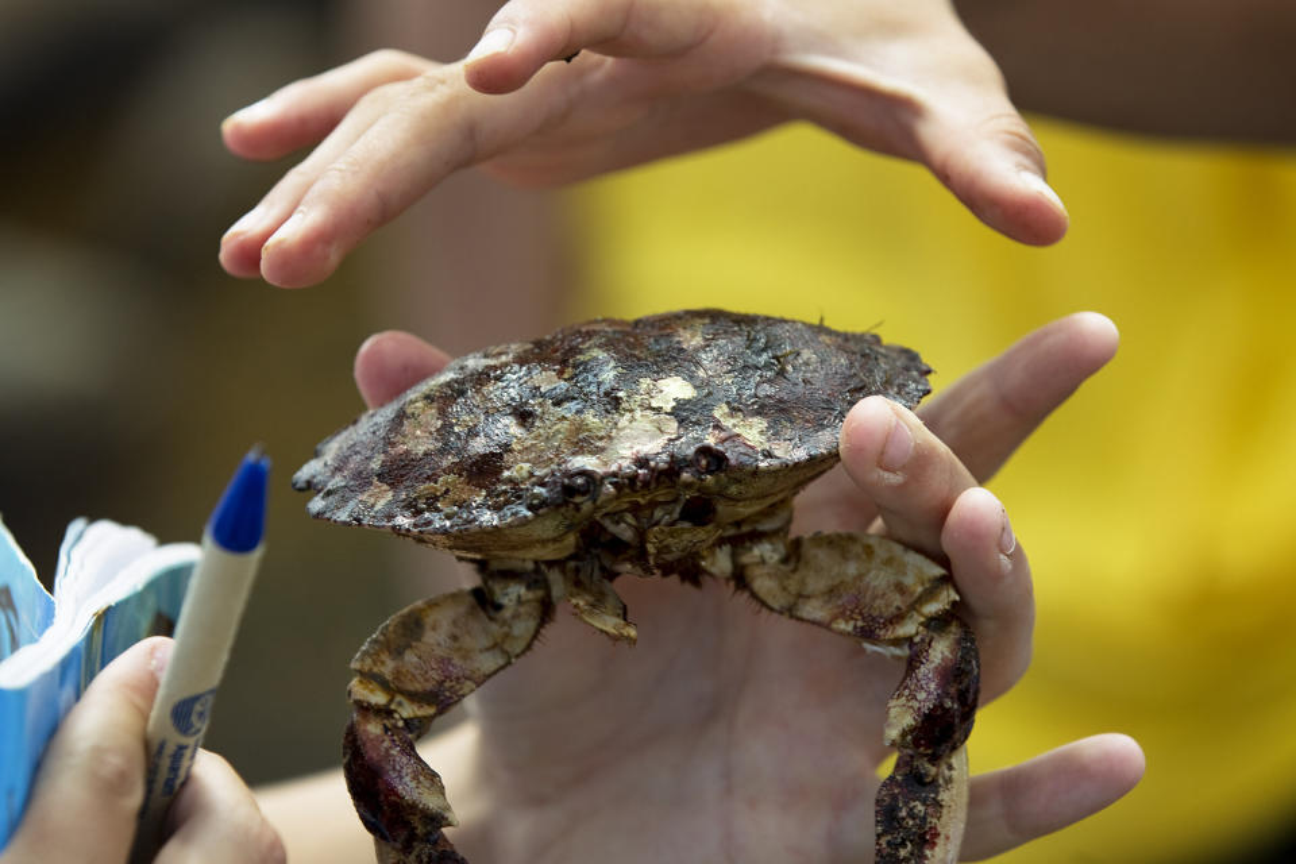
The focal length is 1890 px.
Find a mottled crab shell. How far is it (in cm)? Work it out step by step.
Pixel: (601, 428)
Edges: (299, 488), (920, 363)
Size in pixels = √((920 − 299)² + (488 − 363)²) = 633 px
Actual size ≈ 11.5 cm
Depth = focal length × actual size ÷ size in pixels = 1890 × 11.5 ÷ 633 = 34.3 cm
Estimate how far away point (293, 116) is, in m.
0.387
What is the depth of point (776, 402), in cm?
34.6
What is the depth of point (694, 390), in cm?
34.4
